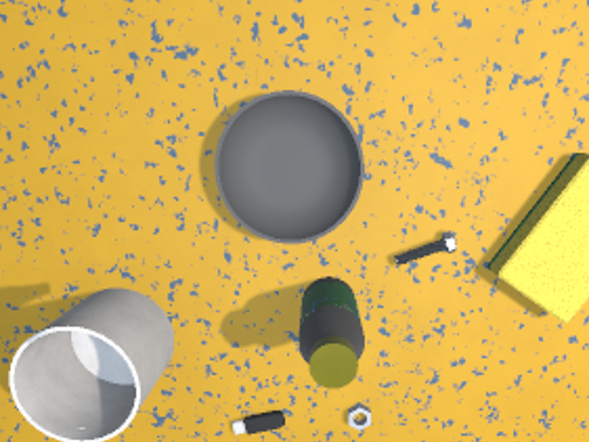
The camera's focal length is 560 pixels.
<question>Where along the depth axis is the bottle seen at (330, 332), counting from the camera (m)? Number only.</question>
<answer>0.349</answer>
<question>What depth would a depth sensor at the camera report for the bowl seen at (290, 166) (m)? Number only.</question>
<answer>0.446</answer>
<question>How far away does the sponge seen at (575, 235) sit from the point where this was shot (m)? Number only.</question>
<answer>0.417</answer>
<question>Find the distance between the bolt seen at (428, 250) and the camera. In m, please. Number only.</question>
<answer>0.443</answer>
